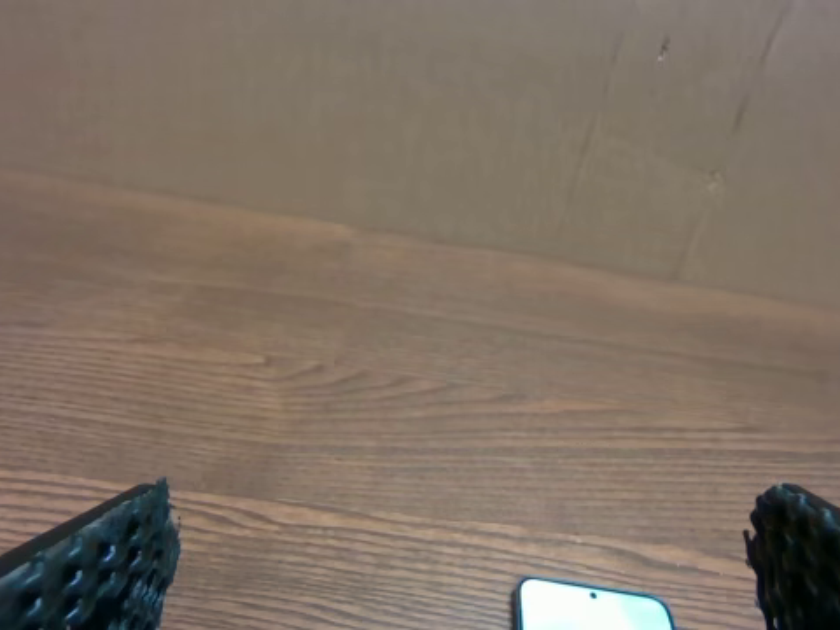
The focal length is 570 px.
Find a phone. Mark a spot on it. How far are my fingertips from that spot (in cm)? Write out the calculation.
Where the fingertips would meet: pixel (442, 517), depth ≈ 9.5 cm
Phone: pixel (557, 604), depth ≈ 26.6 cm
Ahead = object depth − fingertip depth = 26.6 − 9.5 = 17.1 cm
Right of the fingertips ≈ 5.2 cm
Down from the fingertips ≈ 10.2 cm
Straight-line distance = √(ahead² + right² + down²) = √(17.1² + 5.2² + 10.2²) = 20.6 cm
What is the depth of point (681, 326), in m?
0.550
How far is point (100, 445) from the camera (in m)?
0.301
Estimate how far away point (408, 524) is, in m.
0.295
